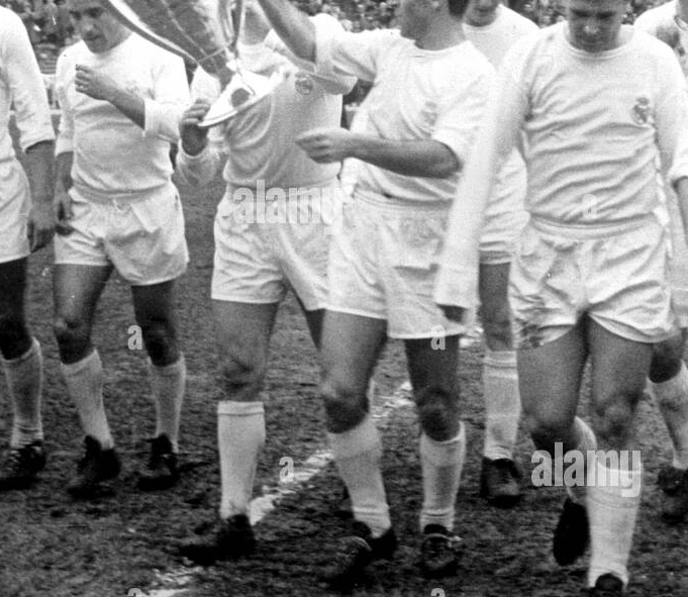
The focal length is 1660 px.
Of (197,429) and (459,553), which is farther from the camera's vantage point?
(197,429)

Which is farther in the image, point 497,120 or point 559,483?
point 559,483

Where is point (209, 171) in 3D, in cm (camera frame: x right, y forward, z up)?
(-48, 595, 46)

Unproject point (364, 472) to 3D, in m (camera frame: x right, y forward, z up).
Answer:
(0.07, 5.52, -0.58)

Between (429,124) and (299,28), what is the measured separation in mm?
518

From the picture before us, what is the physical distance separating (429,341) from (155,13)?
54.6 inches

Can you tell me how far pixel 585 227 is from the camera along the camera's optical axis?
5.02 meters

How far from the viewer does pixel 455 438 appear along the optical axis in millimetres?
5593

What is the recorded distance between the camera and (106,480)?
6.57 metres

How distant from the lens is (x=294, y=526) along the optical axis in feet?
19.9

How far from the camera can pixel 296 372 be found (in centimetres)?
867

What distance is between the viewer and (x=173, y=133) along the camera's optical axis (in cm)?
618

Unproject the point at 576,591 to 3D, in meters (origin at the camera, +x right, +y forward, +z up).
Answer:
(0.74, 5.34, -0.93)

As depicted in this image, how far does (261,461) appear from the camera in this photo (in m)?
6.95

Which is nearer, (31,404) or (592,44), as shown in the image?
(592,44)

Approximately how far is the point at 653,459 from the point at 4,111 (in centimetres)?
296

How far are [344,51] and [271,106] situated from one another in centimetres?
52

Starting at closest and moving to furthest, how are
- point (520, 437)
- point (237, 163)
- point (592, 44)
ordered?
point (592, 44) < point (237, 163) < point (520, 437)

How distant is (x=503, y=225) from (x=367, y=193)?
3.67 feet

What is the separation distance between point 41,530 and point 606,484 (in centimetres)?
209

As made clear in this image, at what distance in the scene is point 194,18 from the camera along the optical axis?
15.9 feet

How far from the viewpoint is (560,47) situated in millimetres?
5081

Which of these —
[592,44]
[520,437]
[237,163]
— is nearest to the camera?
[592,44]
